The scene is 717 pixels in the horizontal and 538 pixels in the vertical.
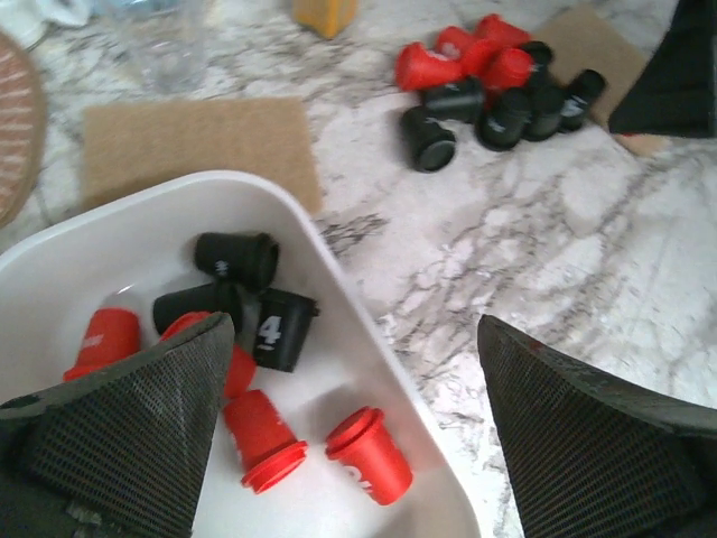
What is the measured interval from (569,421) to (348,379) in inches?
7.24

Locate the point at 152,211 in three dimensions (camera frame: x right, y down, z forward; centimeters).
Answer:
(-10.6, -3.1, 22.5)

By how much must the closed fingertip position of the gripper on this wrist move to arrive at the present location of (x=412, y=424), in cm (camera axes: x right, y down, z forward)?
(3.2, 5.4, 5.7)

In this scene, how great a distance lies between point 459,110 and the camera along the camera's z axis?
0.33 m

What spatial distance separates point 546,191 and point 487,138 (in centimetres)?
6.1

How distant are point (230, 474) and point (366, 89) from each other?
289mm

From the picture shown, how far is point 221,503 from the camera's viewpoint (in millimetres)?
226

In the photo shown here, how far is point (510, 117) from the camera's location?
12.30 inches

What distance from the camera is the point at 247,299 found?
0.868ft

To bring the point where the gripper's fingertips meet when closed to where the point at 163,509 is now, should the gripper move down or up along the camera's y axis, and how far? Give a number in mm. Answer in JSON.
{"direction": "down", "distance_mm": 37}

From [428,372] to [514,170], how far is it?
0.574 feet

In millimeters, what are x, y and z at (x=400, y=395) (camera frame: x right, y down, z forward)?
(20, 58, 206)

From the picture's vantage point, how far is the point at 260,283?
24.9 cm

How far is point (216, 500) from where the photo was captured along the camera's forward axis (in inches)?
8.93

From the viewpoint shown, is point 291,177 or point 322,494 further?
point 291,177

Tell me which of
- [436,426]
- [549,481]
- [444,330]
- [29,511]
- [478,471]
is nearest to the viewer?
[29,511]

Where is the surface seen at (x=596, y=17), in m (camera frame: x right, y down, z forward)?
(0.228, -0.243, 0.415)

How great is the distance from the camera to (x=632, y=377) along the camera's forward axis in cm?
29.0

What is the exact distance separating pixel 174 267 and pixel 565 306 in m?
0.26

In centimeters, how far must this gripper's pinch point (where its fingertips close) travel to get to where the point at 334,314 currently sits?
9.2

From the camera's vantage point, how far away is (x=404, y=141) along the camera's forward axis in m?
0.33

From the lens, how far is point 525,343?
112mm

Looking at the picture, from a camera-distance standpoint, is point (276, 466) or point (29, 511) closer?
point (29, 511)

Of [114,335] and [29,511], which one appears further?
[114,335]

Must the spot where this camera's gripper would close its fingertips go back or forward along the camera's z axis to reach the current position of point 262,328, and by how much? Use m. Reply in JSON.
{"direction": "forward", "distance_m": 0.087}

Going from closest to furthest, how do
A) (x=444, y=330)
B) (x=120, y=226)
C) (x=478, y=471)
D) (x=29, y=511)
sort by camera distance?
(x=29, y=511), (x=120, y=226), (x=478, y=471), (x=444, y=330)

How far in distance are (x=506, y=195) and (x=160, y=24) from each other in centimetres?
26.2
